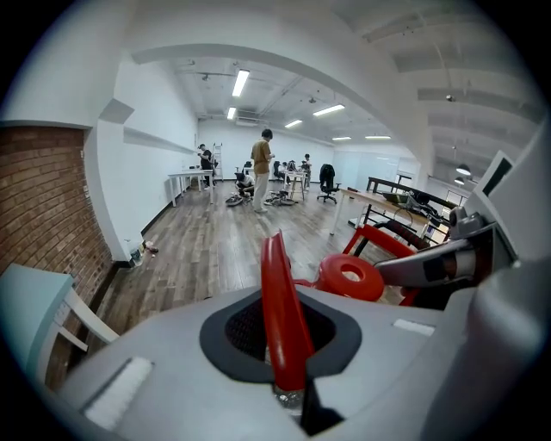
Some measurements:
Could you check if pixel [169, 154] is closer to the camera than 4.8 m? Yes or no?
Yes.
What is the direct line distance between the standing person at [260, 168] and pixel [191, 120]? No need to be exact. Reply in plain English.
Just about 4.0 m.
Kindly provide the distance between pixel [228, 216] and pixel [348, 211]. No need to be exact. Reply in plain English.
Somewhere around 3.0 m.
